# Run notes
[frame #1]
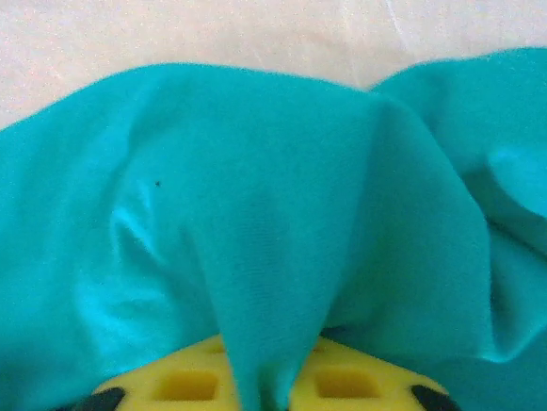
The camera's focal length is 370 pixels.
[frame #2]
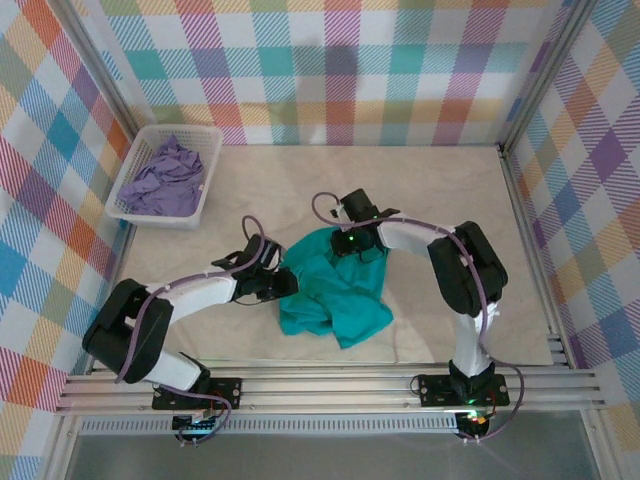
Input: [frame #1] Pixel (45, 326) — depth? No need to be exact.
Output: It's roughly 0.14 meters from the lens.
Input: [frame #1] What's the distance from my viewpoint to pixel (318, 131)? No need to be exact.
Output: 0.10 meters from the camera.
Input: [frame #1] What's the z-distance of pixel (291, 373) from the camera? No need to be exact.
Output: 0.07 meters from the camera.
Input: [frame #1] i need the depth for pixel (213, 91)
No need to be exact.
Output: Depth: 0.12 meters.
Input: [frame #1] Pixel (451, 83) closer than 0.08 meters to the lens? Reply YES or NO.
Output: NO
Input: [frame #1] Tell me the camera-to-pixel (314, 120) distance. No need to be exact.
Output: I'd estimate 0.10 meters.
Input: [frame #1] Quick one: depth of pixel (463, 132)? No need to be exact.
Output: Estimated at 0.09 meters.
